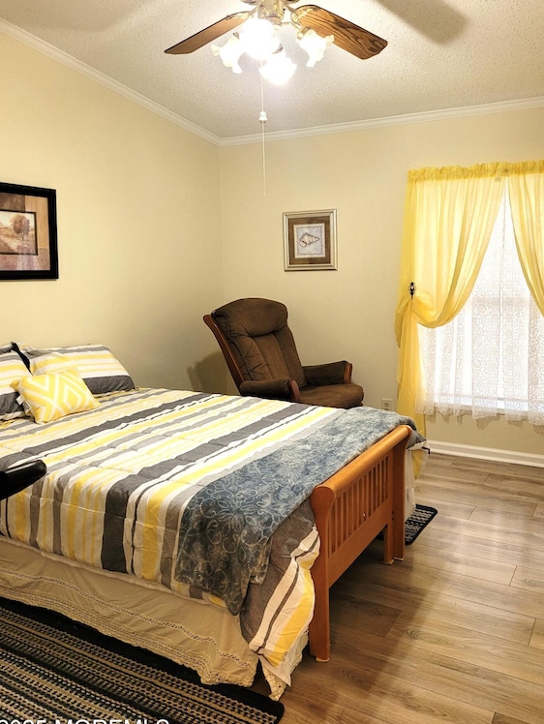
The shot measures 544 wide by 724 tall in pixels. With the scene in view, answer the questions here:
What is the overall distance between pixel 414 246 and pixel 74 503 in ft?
10.4

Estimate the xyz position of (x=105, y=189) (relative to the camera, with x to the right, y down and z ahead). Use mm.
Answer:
(-1109, -1150, 3758)

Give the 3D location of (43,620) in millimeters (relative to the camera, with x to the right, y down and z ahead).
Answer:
(-935, 1058, 2344)

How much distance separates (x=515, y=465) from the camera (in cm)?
413

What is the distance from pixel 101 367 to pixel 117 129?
1666 millimetres

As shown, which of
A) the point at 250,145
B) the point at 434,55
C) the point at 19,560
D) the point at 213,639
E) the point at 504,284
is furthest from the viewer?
the point at 250,145

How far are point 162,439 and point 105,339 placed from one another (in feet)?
5.12

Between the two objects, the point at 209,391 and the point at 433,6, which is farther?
the point at 209,391

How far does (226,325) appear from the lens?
4159mm

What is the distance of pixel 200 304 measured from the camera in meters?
4.87

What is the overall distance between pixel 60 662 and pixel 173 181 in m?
3.43

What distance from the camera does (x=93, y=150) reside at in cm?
365

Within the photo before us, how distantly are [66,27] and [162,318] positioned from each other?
202 cm

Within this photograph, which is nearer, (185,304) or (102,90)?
(102,90)

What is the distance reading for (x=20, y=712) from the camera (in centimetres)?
186

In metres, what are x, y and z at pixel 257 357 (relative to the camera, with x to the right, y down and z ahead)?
(-0.10, -0.03, 4.16)

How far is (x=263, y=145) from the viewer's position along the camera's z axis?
4.84 m

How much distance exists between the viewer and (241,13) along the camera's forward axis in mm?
2173

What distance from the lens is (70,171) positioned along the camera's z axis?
3495 mm

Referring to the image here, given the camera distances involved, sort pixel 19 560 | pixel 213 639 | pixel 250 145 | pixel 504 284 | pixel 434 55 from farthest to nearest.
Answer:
pixel 250 145 > pixel 504 284 > pixel 434 55 > pixel 19 560 > pixel 213 639

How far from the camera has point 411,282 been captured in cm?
433

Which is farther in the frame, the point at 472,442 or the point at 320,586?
the point at 472,442

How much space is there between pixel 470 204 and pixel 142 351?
264 cm
